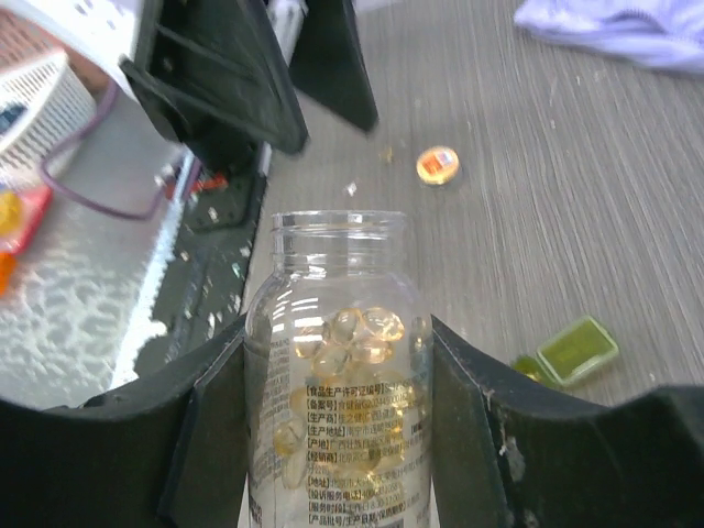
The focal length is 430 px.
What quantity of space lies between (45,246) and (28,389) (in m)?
0.211

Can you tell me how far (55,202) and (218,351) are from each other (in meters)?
0.648

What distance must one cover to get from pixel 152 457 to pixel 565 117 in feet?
1.370

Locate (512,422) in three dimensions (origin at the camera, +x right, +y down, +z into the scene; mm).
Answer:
(23, 22, 60)

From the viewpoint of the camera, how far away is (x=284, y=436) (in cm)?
9.8

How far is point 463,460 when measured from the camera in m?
0.086

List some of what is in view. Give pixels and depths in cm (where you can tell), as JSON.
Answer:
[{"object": "clear open-mouthed bottle", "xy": [336, 440]}, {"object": "orange round cap", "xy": [438, 165], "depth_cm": 38.2}]

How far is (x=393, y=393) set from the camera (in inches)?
3.88

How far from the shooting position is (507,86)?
0.421m

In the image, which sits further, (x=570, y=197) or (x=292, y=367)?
(x=570, y=197)

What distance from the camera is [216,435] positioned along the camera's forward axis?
93 millimetres

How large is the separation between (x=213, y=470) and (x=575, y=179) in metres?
0.348

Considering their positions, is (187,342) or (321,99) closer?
(321,99)

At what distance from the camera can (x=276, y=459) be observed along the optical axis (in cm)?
9.9

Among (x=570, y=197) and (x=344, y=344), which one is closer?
(x=344, y=344)

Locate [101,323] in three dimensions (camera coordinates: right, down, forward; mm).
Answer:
(-257, 58, 450)

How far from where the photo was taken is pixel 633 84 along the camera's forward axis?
1.215ft

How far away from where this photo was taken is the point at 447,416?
9.9 centimetres
